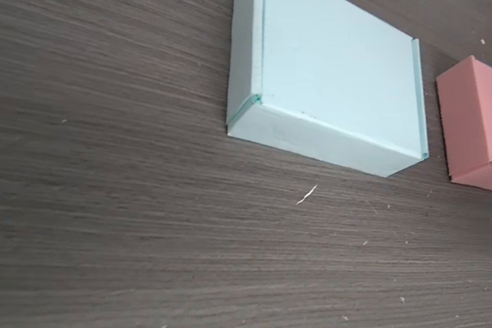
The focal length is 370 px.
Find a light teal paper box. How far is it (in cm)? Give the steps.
Position in the image: (327, 79)
Edge pixels: (309, 156), (350, 3)
Span in pixels = sqrt((350 - 309)^2 + (156 - 3)^2) = 158 px
Physical span: about 11.4 cm
Distance from the camera = focal length * physical span / span in pixels = 370 * 11.4 / 158 = 26.7 cm
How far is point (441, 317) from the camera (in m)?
0.313
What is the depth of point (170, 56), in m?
0.240
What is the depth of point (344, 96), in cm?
25.1
